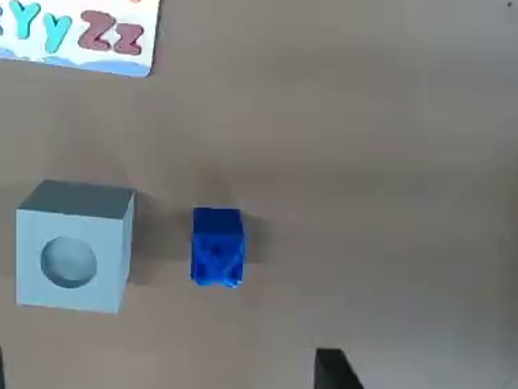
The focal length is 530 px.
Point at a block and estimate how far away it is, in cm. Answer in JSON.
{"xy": [74, 227], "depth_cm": 44.6}
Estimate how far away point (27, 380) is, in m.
0.583
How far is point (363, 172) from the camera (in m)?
0.505
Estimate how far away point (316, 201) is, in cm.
51.5
